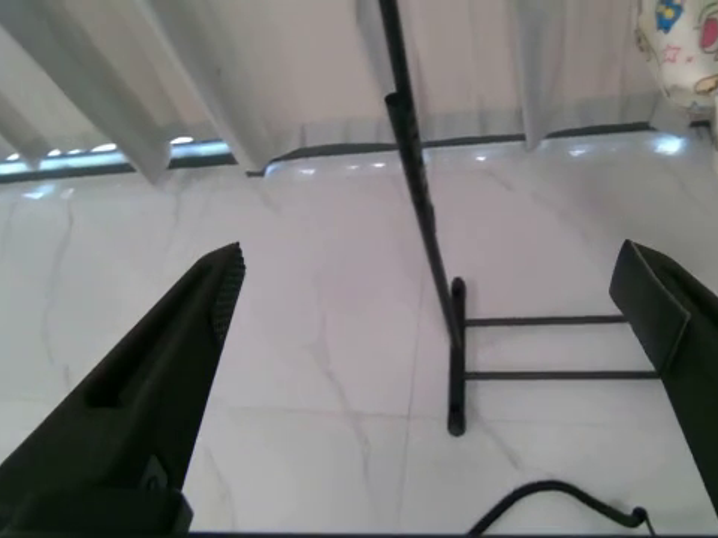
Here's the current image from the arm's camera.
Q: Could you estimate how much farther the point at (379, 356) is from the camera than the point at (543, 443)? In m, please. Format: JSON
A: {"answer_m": 0.21}
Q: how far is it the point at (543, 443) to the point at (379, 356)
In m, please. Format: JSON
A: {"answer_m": 0.43}
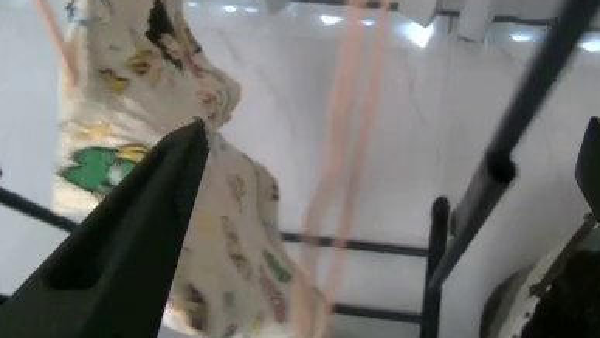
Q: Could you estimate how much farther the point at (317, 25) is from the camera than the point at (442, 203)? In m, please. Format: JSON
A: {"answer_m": 0.24}
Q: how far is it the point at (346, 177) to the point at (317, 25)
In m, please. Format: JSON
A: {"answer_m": 0.45}
